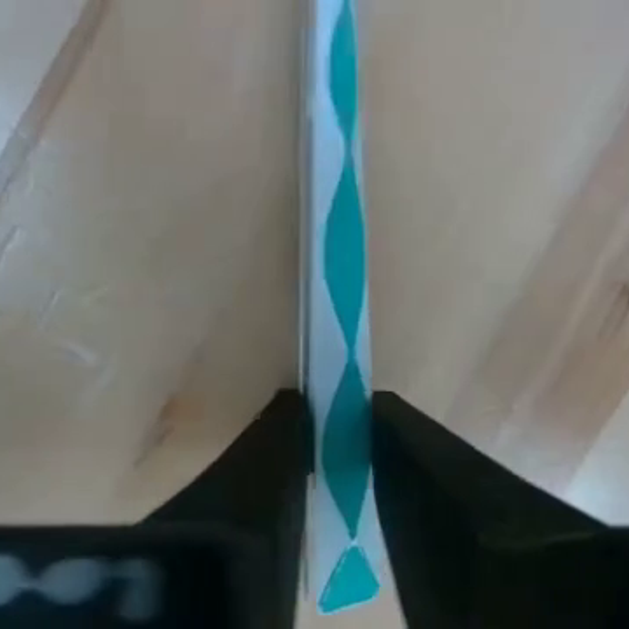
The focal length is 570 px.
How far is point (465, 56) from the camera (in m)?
0.085
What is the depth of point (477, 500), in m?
0.065
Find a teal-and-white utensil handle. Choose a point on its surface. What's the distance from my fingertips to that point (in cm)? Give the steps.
Where the fingertips would meet: pixel (344, 419), depth ≈ 11.0 cm
Teal-and-white utensil handle: pixel (345, 539), depth ≈ 9.9 cm
Ahead = object depth - fingertip depth = 9.9 - 11.0 = -1.1 cm
Right of the fingertips ≈ -0.1 cm
Down from the fingertips ≈ 1.9 cm
Straight-line distance = √(ahead² + right² + down²) = √((-1.1)² + (-0.1)² + 1.9²) = 2.2 cm
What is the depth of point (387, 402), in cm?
9.5
